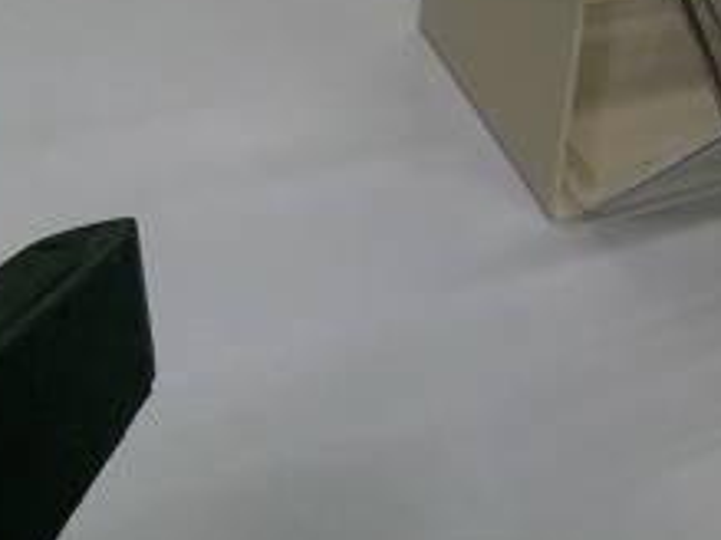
The point at (x=594, y=337) is further than the point at (x=133, y=498) by how much, in inches? Tell me briefly.
The extra depth of the point at (x=594, y=337) over the point at (x=133, y=498) is 1.3 inches.

The point at (x=479, y=288) is further than the point at (x=353, y=442) by how much, in inches? Tell me briefly.
The extra depth of the point at (x=479, y=288) over the point at (x=353, y=442) is 1.3 inches.

The point at (x=406, y=1) is further than the point at (x=353, y=149) by how much, in inches? Tell me briefly.
The extra depth of the point at (x=406, y=1) over the point at (x=353, y=149) is 2.5 inches.

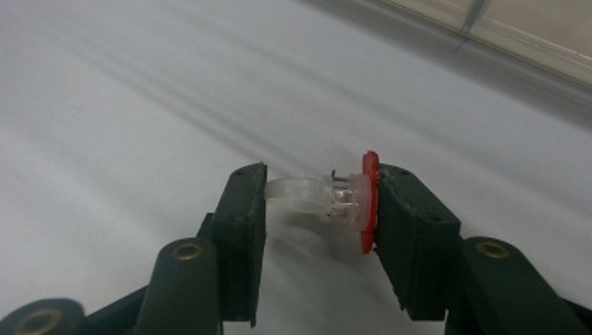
The point at (x=413, y=108) is further than the point at (x=373, y=231) by how much, in inches? Tell me briefly.
The extra depth of the point at (x=413, y=108) over the point at (x=373, y=231) is 2.7 inches.

The point at (x=474, y=160) is further than the point at (x=304, y=329) by how much, in inches? Tell me briefly.
The extra depth of the point at (x=474, y=160) over the point at (x=304, y=329) is 1.1 inches.

